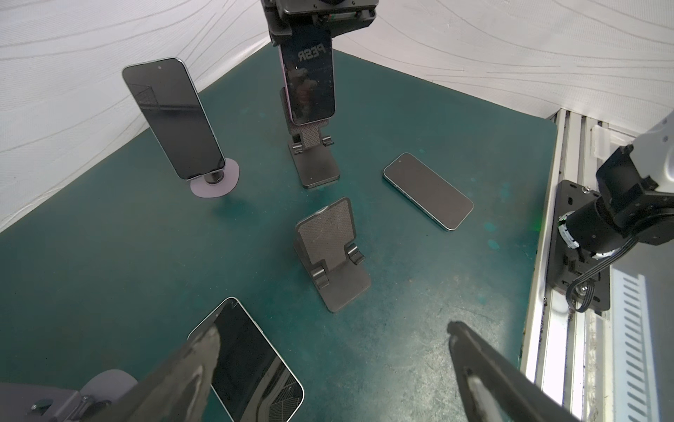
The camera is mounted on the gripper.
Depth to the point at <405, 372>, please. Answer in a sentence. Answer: The camera sees the point at <405, 372> at a depth of 281 mm.
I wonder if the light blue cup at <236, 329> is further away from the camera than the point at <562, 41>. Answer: I can't answer that: there isn't a light blue cup in the photo.
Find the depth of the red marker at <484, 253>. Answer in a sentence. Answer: No red marker in view, so I can't say.
